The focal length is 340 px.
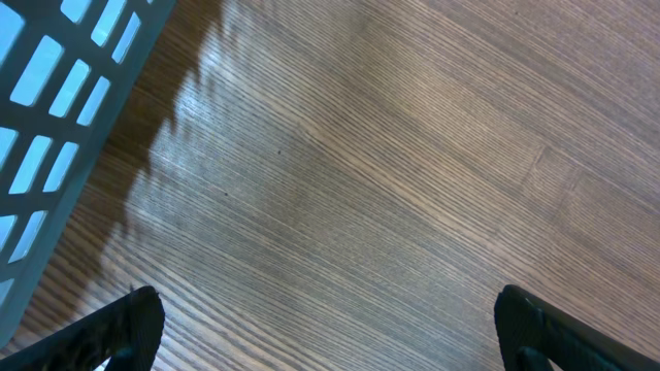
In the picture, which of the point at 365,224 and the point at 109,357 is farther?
the point at 365,224

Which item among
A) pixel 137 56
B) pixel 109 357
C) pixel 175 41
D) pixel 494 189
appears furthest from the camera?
pixel 494 189

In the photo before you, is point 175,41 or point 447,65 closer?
point 175,41

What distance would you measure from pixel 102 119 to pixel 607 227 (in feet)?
1.183

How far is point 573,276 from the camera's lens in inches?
9.97

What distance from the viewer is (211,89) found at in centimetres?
22.7

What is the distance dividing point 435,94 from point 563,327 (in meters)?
0.204

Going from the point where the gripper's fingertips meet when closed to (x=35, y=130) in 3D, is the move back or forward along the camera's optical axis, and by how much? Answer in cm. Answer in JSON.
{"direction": "forward", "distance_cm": 4.0}

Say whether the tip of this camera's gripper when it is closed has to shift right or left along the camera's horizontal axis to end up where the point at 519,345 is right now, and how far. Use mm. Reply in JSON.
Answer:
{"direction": "right", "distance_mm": 49}

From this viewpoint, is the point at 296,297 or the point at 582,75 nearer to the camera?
the point at 296,297

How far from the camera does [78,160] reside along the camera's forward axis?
18.1 cm

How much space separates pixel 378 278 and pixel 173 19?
228mm

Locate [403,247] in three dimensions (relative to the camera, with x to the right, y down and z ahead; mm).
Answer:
(52, 44, 238)

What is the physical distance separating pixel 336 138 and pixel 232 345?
0.513ft

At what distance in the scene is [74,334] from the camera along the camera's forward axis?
0.066m

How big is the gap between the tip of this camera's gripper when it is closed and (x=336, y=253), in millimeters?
137

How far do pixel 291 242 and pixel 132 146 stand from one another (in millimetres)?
122

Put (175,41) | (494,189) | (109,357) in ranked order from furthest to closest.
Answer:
(494,189)
(175,41)
(109,357)

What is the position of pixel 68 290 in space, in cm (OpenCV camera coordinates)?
(-16.6, 6.6, 21.0)

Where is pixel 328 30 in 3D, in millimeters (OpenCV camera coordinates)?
(-1, -112, 239)

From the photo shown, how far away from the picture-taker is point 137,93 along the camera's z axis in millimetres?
221

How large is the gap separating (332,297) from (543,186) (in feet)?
0.593

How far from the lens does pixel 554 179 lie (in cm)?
25.5

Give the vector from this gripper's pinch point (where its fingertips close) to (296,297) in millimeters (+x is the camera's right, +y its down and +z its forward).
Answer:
(-22, 42, 132)

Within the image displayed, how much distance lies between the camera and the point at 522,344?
0.083 m

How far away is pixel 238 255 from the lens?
0.734 feet

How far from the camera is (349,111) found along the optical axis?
238 millimetres
